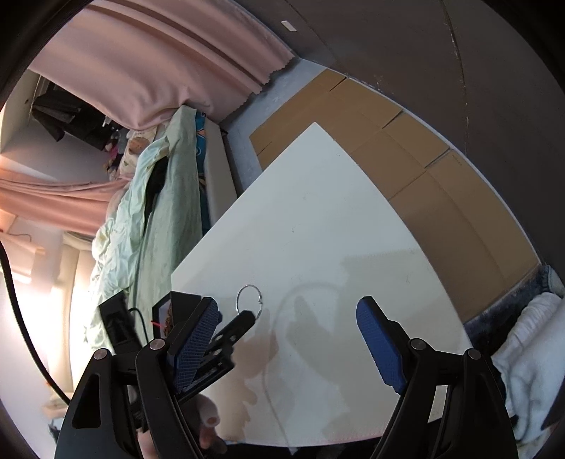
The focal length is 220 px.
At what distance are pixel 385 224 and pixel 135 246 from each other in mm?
885

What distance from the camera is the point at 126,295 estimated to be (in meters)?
0.774

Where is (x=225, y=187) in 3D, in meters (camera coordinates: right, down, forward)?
(-0.269, -0.250, 0.937)

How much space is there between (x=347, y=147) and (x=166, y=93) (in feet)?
4.227

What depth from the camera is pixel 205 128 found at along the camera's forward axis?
3.861 feet

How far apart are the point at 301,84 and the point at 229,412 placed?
4.959 feet

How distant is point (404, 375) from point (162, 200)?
0.828 meters

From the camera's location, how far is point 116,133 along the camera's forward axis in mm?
1734

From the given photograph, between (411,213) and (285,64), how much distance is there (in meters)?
1.399

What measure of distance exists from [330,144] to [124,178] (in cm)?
199.8

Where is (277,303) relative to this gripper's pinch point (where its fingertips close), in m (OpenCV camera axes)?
(-0.011, 0.032, 0.113)

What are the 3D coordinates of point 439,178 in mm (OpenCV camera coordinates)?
(463, -196, 516)

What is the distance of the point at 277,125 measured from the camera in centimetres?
111.1

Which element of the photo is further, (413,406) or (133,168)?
(133,168)

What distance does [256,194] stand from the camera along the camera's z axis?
0.316 m

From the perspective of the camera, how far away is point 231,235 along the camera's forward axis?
0.334m

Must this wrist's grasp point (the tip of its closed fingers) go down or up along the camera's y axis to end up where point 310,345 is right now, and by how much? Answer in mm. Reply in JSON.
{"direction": "down", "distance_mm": 66}

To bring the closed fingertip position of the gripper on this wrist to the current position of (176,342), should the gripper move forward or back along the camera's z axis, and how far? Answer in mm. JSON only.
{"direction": "back", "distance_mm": 56}

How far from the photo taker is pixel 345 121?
802 millimetres

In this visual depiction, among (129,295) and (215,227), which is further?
(129,295)

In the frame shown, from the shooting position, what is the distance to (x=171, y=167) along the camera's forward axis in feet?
2.458

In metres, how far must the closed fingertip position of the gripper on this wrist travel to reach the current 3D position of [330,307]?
0.085

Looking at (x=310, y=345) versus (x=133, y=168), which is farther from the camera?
(x=133, y=168)

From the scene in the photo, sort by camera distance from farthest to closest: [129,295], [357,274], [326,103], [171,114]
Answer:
[171,114] → [326,103] → [129,295] → [357,274]

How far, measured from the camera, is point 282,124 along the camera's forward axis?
3.550 feet

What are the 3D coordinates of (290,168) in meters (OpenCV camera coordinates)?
(0.006, -0.100, 0.281)

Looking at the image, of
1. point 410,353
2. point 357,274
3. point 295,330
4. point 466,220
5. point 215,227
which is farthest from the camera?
point 466,220
